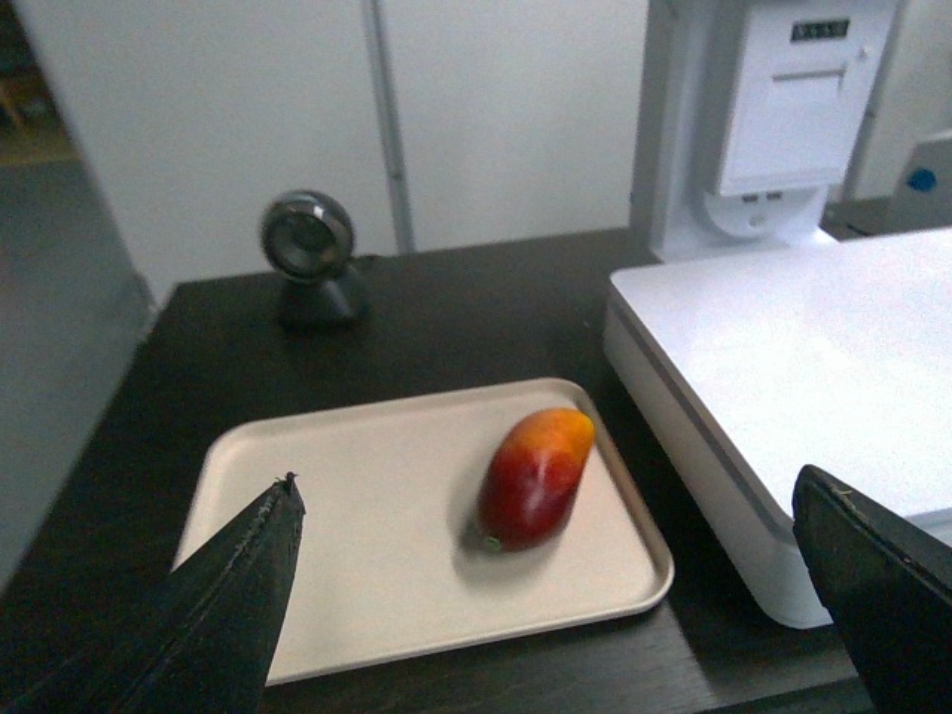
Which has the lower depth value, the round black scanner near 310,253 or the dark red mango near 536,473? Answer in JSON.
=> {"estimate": "dark red mango"}
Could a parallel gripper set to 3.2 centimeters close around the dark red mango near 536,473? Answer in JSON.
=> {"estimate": false}
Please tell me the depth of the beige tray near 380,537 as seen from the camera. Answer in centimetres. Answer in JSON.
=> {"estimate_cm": 39.5}
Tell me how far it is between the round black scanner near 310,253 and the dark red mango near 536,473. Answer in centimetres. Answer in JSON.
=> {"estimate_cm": 35.4}
